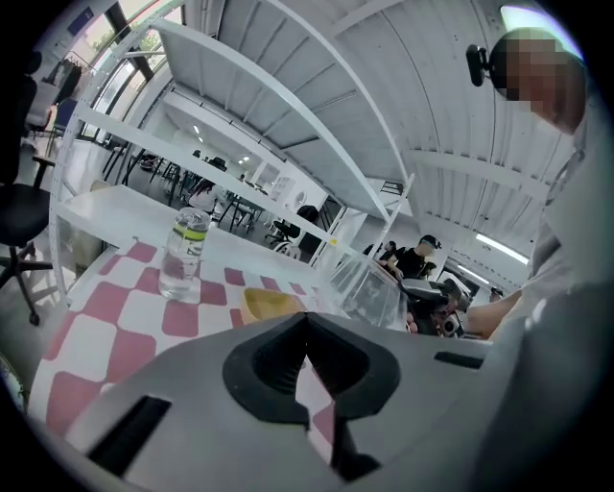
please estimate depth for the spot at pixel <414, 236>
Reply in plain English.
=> It's about 12.6 feet away.
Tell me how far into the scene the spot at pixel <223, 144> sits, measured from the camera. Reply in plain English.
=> 14.6 feet.
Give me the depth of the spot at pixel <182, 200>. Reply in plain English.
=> Looks like 6.6 feet.
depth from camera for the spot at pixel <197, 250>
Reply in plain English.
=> I'd say 0.7 feet.
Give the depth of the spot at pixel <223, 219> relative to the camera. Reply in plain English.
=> About 8.4 feet from the camera.
